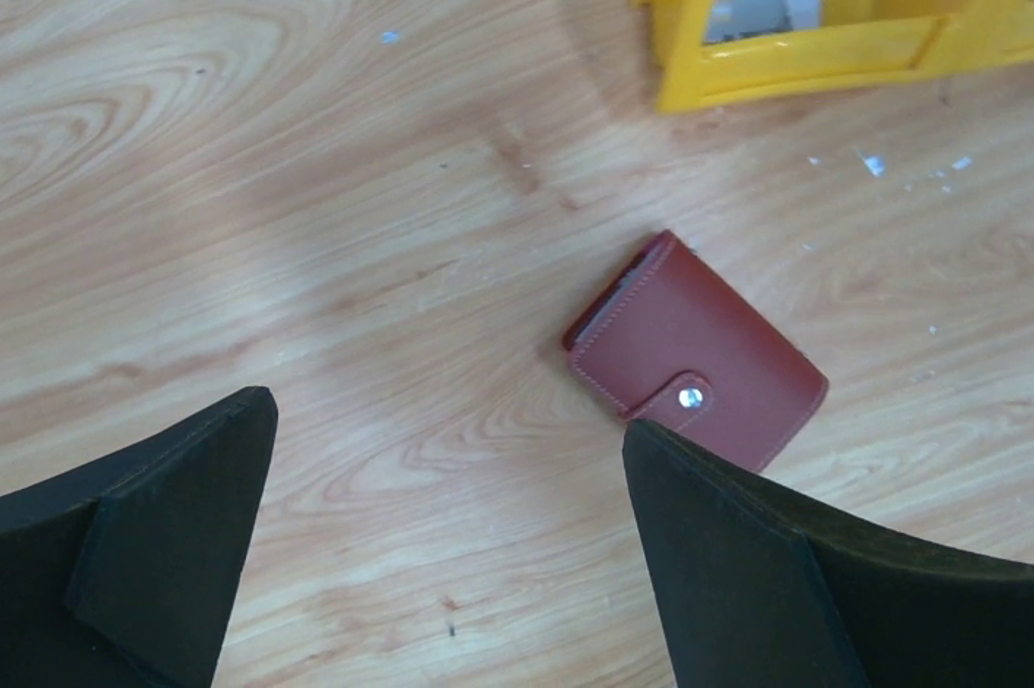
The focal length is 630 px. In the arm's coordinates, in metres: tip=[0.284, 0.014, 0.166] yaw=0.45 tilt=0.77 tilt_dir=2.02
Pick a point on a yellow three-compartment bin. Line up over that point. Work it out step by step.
Yellow three-compartment bin: pixel (902, 32)
Going straight down, the gripper lands at: (443, 349)
Error right in the picture: about 0.178 m
Error up in the picture: about 0.132 m
Picture right, in the arm's axes = (cos(yaw), sin(yaw)) = (cos(0.45), sin(0.45)) = (0.900, 0.435)
Picture up, in the arm's axes = (-sin(yaw), cos(yaw)) = (-0.435, 0.900)
Move = error right * picture right + error up * picture up = 0.178 * (0.900, 0.435) + 0.132 * (-0.435, 0.900) = (0.103, 0.196) m
Target = tip + move = (0.284, 0.014) + (0.103, 0.196) = (0.387, 0.210) m
Length of the move = sqrt(0.103^2 + 0.196^2) = 0.221 m
Lined up before the move (within 0.02 m)? 0.221 >= 0.02, so no
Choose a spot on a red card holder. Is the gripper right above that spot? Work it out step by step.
Red card holder: pixel (674, 347)
Going straight down, the gripper lands at: (443, 349)
Error right in the picture: about 0.102 m
Error up in the picture: about 0.005 m
Picture right, in the arm's axes = (cos(yaw), sin(yaw)) = (cos(0.45), sin(0.45)) = (0.900, 0.435)
Picture up, in the arm's axes = (-sin(yaw), cos(yaw)) = (-0.435, 0.900)
Move = error right * picture right + error up * picture up = 0.102 * (0.900, 0.435) + 0.005 * (-0.435, 0.900) = (0.090, 0.049) m
Target = tip + move = (0.284, 0.014) + (0.090, 0.049) = (0.374, 0.063) m
Length of the move = sqrt(0.090^2 + 0.049^2) = 0.102 m
Lined up (within 0.02 m)? 0.102 >= 0.02, so no
